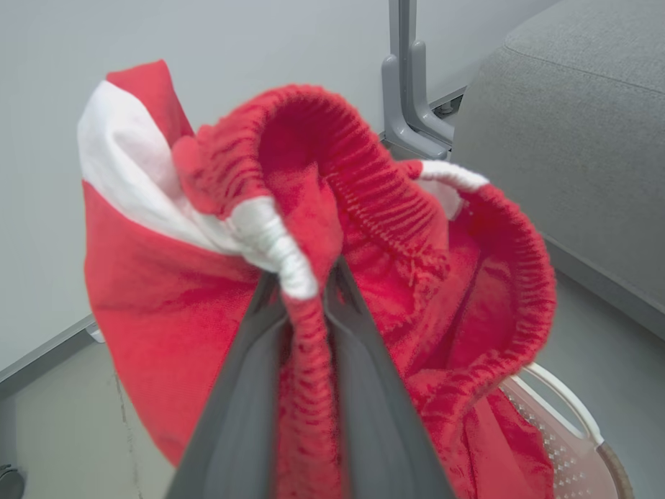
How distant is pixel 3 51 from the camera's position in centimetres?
35.0

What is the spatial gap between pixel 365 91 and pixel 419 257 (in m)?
0.688

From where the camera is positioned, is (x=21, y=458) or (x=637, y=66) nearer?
(x=637, y=66)

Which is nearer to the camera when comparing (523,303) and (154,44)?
(523,303)

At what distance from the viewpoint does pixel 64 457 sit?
53.5cm

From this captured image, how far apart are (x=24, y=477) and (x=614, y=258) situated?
0.905m

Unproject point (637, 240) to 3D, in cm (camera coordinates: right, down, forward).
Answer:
(33.7, -1.0, 39.3)

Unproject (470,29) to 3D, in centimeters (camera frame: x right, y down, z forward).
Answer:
(31.2, -49.9, 78.0)

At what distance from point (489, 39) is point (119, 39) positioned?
2.678ft

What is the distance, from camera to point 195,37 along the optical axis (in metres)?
0.462

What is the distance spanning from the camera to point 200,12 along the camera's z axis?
1.471 feet

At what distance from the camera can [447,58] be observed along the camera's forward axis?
31.31 inches

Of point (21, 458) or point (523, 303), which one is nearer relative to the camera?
point (523, 303)

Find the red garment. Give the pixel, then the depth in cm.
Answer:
(360,226), 9.7 cm

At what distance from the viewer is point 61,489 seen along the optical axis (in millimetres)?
506

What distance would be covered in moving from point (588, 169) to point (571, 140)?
37 millimetres

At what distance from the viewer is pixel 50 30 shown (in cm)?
36.5

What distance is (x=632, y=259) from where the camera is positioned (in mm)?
410
